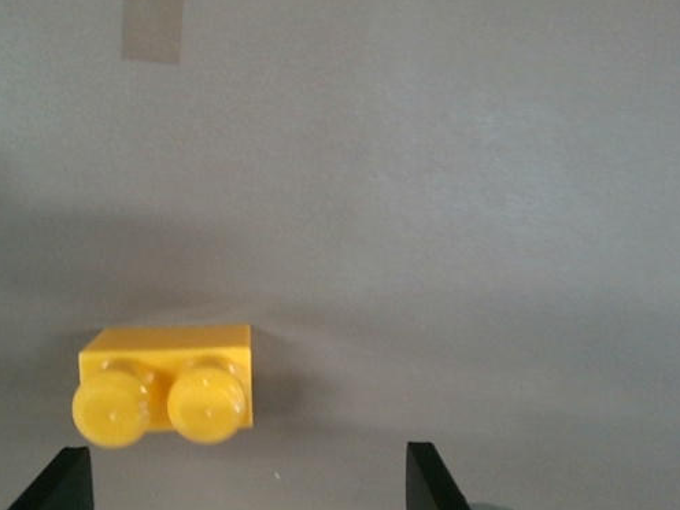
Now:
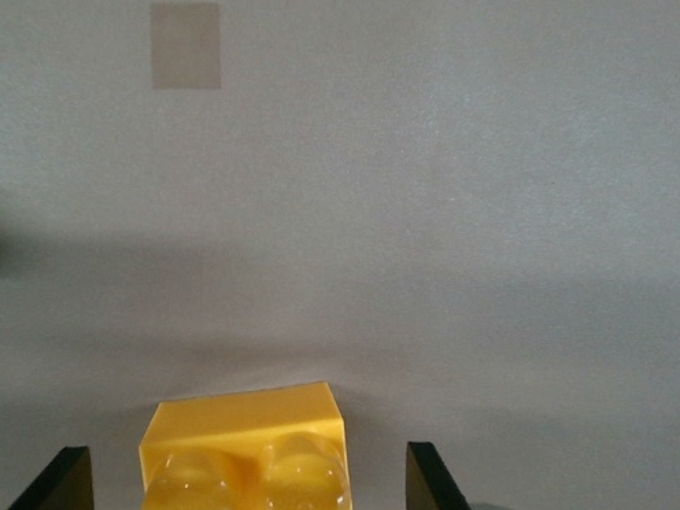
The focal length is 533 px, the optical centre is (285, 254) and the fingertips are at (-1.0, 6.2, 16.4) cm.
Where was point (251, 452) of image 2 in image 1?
[170, 366]
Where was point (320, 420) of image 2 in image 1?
[232, 347]
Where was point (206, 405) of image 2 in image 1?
[143, 331]
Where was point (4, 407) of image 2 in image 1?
out of view
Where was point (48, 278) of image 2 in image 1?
[18, 213]
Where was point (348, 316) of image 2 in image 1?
[273, 269]
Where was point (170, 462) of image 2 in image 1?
[104, 368]
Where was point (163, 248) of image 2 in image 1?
[119, 197]
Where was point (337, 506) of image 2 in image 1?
[234, 413]
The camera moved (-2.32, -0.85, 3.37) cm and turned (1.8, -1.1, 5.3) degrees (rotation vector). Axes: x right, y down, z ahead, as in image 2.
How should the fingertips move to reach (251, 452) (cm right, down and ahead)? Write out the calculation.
Same point in image 1: (170, 366)
Lens distortion: small
Without the rotation = (170, 366) rotated by (-1.8, 1.1, -5.3) degrees = (191, 393)
Parallax in x = 191 − 251 = -60 px
Pixels from centre = 191 − 285 = -94 px
Depth = (focal length × move right − pixels from centre × move ahead) / parallax = (533 × (-2.32) − (-94) × 3.37) / (-60) = (-1236.56 − (-316.78)) / (-60) = -919.78 / (-60) = 15.3 cm
Right of the camera = (x − centre x) × depth / focal length = (251 − 285) × 15.3 / 533 = -1.0 cm
Down from the camera = (y − centre y) × depth / focal length = (452 − 254) × 15.3 / 533 = 5.7 cm
From the fingertips = (right, down, depth) − fingertips = (-1.0, 5.7, 15.3) − (-1.0, 6.2, 16.4) = (0.0, -0.5, -1.1) cm
Between the fingers? yes
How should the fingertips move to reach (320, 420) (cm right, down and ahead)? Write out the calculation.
Same point in image 1: (232, 347)
Lens distortion: small
Without the rotation = (232, 347) rotated by (-1.8, 1.1, -5.3) degrees = (252, 368)
Parallax in x = 252 − 320 = -68 px
Pixels from centre = 252 − 285 = -33 px
Depth = (focal length × move right − pixels from centre × move ahead) / parallax = (533 × (-2.32) − (-33) × 3.37) / (-68) = (-1236.56 − (-111.21)) / (-68) = -1125.35 / (-68) = 16.5 cm
Right of the camera = (x − centre x) × depth / focal length = (320 − 285) × 16.5 / 533 = 1.1 cm
Down from the camera = (y − centre y) × depth / focal length = (420 − 254) × 16.5 / 533 = 5.1 cm
From the fingertips = (right, down, depth) − fingertips = (1.1, 5.1, 16.5) − (-1.0, 6.2, 16.4) = (2.1, -1.1, 0.1) cm
Between the fingers? maybe
